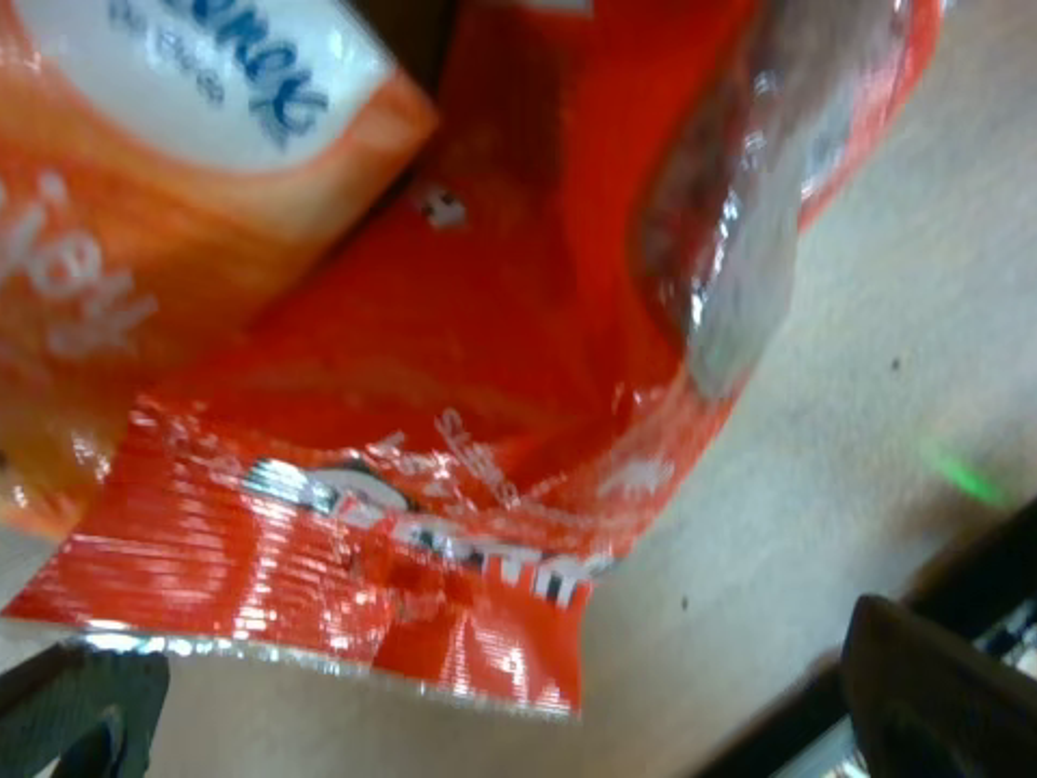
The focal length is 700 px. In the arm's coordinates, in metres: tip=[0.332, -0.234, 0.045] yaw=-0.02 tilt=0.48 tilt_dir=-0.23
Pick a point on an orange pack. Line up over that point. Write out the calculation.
Orange pack: at (389, 478)
Spot straight below the gripper: (455, 559)
Error right in the image ≈ -0.010 m
Error up in the image ≈ 0.024 m
Image right, in the arm's axes = (cos(yaw), sin(yaw)) = (cos(-0.02), sin(-0.02)) = (1.000, -0.020)
Image up, in the arm's axes = (-sin(yaw), cos(yaw)) = (0.020, 1.000)
Move = error right * image right + error up * image up = -0.010 * (1.000, -0.020) + 0.024 * (0.020, 1.000) = (-0.010, 0.024) m
New position = tip + move = (0.332, -0.234) + (-0.010, 0.024) = (0.322, -0.210) m
Length of the move = sqrt((-0.010)^2 + 0.024^2) = 0.026 m
Lined up before moving (within 0.02 m)? 0.026 >= 0.02, so no
